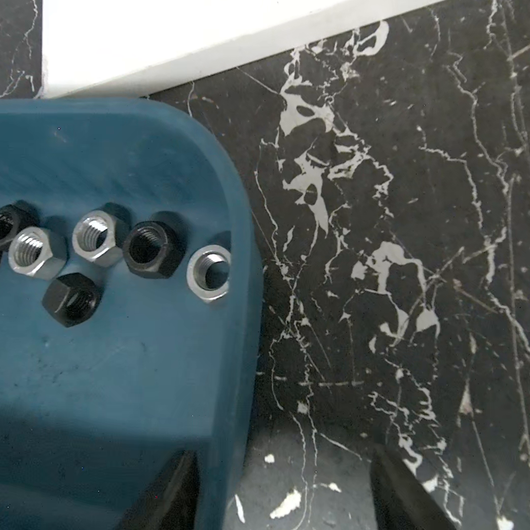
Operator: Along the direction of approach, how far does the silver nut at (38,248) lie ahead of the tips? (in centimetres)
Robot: Around 10.1 centimetres forward.
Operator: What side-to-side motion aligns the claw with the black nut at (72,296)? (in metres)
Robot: My estimate is 0.104 metres to the left.
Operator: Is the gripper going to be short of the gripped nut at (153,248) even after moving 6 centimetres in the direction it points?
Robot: yep
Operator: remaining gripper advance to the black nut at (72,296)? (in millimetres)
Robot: Close to 78 millimetres.
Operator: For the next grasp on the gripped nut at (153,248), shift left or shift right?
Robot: Easy: left.
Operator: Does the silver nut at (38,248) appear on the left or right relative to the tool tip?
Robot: Left, that's it.
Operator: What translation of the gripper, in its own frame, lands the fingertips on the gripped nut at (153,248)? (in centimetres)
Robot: It's 6.6 centimetres to the left, 2.3 centimetres up and 9.1 centimetres forward.
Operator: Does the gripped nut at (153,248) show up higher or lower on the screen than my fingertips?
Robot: In the image, the gripped nut at (153,248) appears higher than the fingertips.
